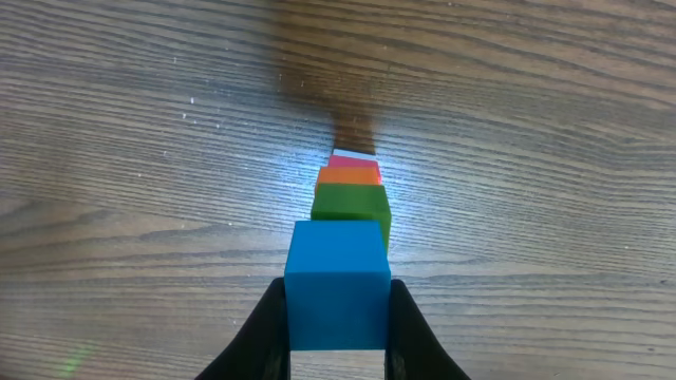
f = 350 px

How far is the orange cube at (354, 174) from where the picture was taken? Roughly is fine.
The camera sees the orange cube at (354, 174) at a depth of 15cm.
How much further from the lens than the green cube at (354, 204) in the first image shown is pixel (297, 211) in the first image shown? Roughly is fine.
The distance from the camera to pixel (297, 211) in the first image shown exceeds that to the green cube at (354, 204) in the first image shown by 11cm.
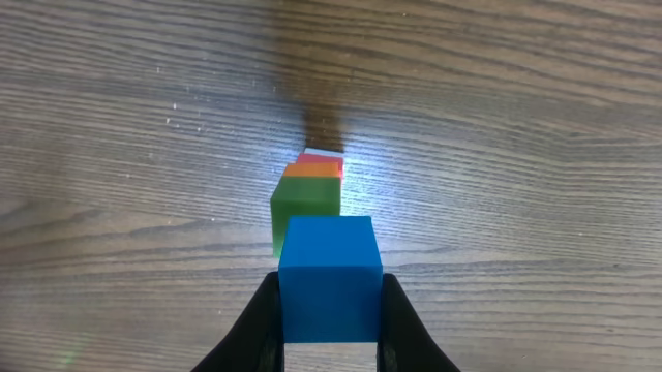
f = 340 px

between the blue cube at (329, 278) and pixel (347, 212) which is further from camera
As for the blue cube at (329, 278) and pixel (347, 212), the farther away is pixel (347, 212).
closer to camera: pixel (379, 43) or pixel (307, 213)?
From the camera's viewpoint, the closer of pixel (379, 43) and pixel (307, 213) is pixel (307, 213).
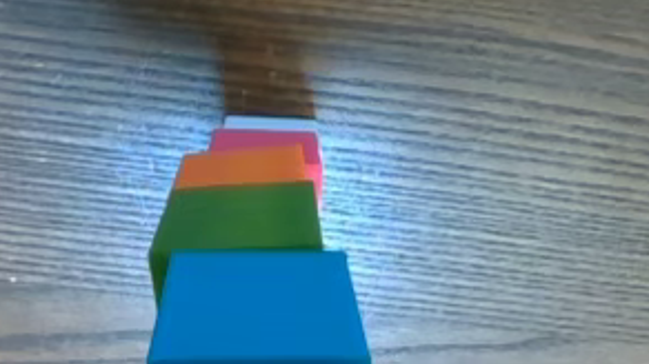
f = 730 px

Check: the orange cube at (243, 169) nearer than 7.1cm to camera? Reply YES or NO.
NO
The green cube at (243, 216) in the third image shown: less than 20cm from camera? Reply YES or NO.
YES
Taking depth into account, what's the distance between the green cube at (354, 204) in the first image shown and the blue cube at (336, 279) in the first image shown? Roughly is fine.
The 3D distance between the green cube at (354, 204) in the first image shown and the blue cube at (336, 279) in the first image shown comes to 4cm.
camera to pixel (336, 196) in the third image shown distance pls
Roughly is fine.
Relative to the camera, pixel (336, 196) in the third image shown sits at a depth of 21cm.
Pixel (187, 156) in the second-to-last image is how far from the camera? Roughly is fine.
The distance from the camera to pixel (187, 156) in the second-to-last image is 23cm.
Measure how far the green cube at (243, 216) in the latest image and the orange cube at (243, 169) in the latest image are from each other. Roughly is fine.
The green cube at (243, 216) in the latest image and the orange cube at (243, 169) in the latest image are 2cm apart.
